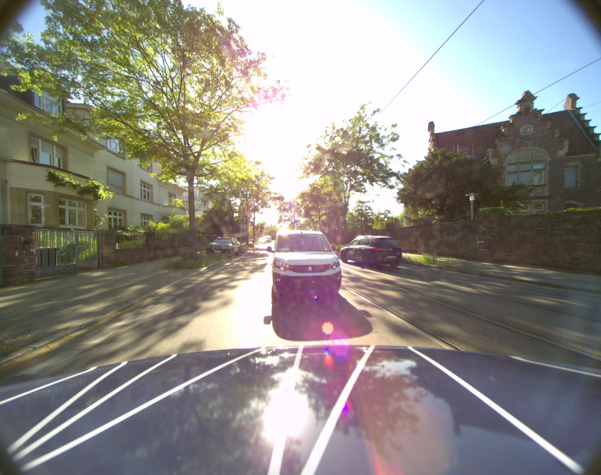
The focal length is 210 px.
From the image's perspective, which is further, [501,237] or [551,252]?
[501,237]

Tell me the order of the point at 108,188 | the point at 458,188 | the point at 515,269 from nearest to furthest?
the point at 515,269, the point at 108,188, the point at 458,188

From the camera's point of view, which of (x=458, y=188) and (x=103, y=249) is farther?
(x=458, y=188)

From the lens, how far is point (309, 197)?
34967mm

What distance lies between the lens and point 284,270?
4.92 m

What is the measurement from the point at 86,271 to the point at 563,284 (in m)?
18.5

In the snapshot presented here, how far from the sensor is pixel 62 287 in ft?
22.0

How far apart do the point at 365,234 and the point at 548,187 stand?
20.8 m

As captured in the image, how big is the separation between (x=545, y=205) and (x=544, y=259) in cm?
2377

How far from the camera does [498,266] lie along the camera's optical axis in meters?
10.3

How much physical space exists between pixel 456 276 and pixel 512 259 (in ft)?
10.9

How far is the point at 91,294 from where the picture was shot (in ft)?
19.7

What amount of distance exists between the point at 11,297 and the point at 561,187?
41.0 metres

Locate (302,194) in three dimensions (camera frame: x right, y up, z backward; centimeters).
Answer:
(11, 691, -3221)

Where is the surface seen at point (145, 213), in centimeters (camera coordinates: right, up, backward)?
(-1543, 256, -2079)

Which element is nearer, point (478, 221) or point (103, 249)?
point (103, 249)

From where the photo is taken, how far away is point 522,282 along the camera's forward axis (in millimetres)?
7208

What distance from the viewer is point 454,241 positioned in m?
13.0

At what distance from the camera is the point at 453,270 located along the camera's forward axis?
31.5ft

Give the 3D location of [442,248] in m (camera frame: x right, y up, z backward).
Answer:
(9.28, -0.60, -13.94)

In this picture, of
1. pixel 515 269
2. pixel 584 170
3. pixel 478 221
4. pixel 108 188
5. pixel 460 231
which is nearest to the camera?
pixel 515 269

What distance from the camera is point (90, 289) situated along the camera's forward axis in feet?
21.6

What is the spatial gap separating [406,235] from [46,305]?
1957 centimetres
